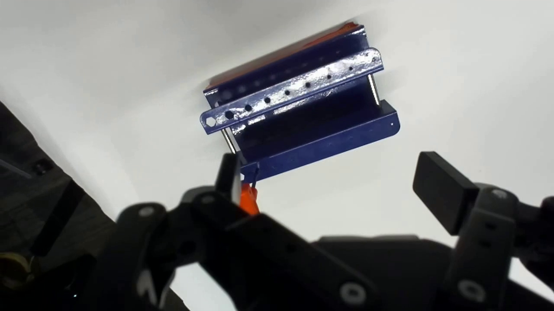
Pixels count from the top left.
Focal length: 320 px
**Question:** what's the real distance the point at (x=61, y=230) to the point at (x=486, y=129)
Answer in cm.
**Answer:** 182.6

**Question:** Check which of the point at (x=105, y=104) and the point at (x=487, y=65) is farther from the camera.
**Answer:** point at (x=105, y=104)

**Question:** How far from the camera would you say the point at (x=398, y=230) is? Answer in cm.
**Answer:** 46.1

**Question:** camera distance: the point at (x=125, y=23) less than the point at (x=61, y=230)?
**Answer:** yes

